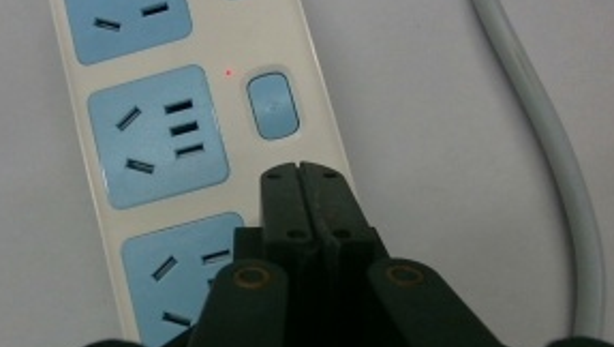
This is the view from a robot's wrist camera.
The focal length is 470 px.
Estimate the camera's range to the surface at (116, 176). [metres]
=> The surface at (116, 176) sits about 0.124 metres away.
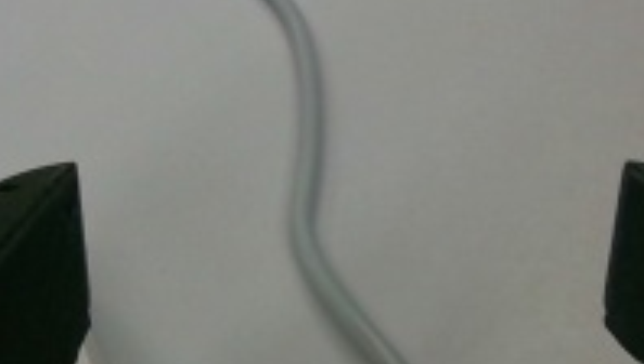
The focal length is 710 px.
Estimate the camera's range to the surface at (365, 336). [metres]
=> The surface at (365, 336) sits about 0.194 metres away.
